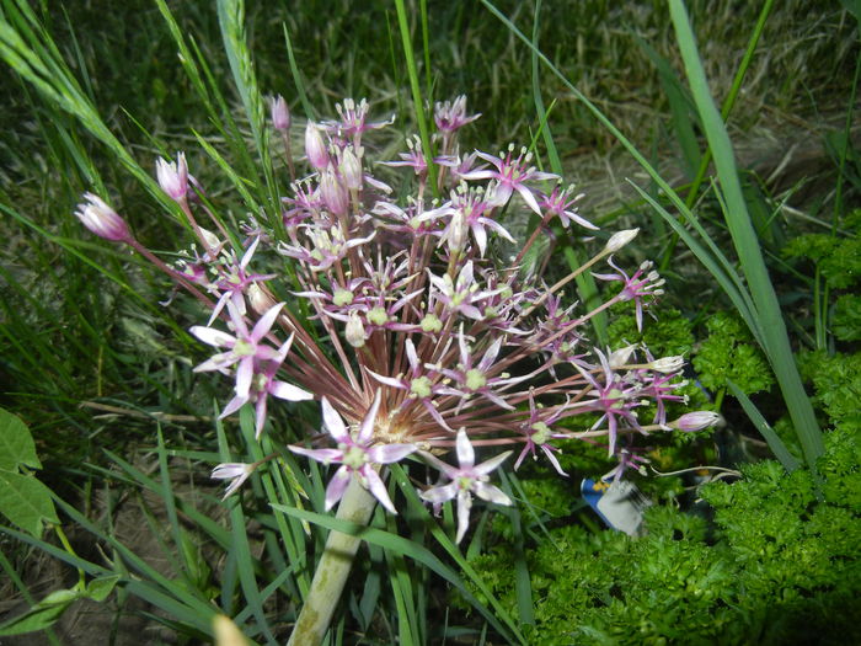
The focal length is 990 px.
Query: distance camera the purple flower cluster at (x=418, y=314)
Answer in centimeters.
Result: 24.9
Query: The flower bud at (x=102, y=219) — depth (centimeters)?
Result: 23.4
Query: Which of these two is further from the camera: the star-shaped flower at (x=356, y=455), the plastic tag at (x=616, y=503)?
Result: plastic tag
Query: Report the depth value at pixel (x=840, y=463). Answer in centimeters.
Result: 25.4
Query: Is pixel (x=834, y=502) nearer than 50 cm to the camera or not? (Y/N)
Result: Y.
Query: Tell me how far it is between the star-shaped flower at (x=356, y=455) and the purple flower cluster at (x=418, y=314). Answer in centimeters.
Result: 4.5
